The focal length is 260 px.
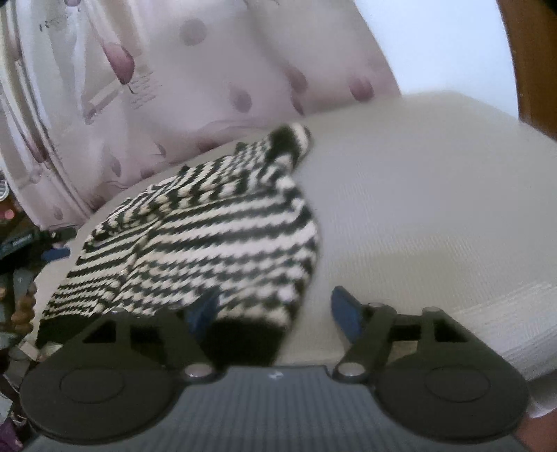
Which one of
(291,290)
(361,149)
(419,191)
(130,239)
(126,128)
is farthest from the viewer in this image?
(126,128)

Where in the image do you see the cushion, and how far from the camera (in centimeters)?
(435,216), 17.4 centimeters

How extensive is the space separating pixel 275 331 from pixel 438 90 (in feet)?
2.248

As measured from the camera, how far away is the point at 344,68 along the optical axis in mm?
501

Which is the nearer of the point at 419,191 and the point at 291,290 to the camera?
the point at 291,290

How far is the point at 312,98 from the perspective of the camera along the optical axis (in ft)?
1.835

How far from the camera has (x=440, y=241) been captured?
15.5 cm

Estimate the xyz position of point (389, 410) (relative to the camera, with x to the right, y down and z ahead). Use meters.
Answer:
(0.023, 0.036, 0.042)

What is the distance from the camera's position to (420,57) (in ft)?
1.514

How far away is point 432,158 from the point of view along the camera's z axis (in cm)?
23.7

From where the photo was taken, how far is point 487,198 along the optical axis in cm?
16.2

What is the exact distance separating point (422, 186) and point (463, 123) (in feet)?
0.675

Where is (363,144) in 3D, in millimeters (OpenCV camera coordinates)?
(115, -128, 324)

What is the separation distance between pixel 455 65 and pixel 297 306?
0.729 m

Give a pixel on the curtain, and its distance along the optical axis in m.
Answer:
(146, 83), 0.524 m

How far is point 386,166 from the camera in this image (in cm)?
25.7

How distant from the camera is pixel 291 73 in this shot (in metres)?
0.525

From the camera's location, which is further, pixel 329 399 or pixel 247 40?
pixel 247 40

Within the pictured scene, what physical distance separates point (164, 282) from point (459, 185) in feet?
0.954
